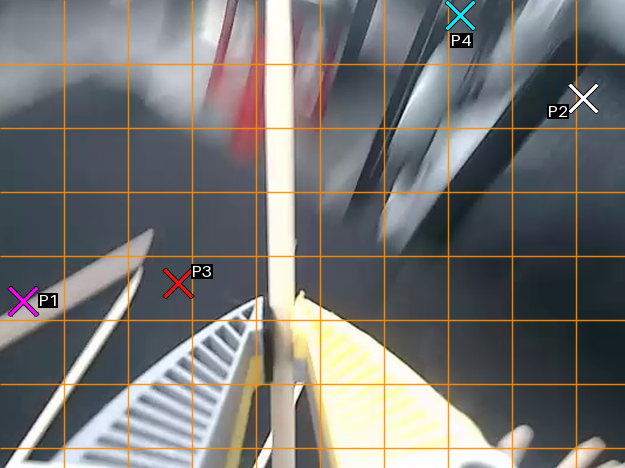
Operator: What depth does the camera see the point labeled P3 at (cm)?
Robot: 41.5 cm, roughly.
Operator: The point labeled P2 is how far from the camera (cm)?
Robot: Close to 43.0 cm.
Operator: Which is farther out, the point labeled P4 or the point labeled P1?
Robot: The point labeled P4, by depth.
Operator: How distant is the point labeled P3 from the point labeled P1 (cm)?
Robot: Straight line: 10.7 cm.
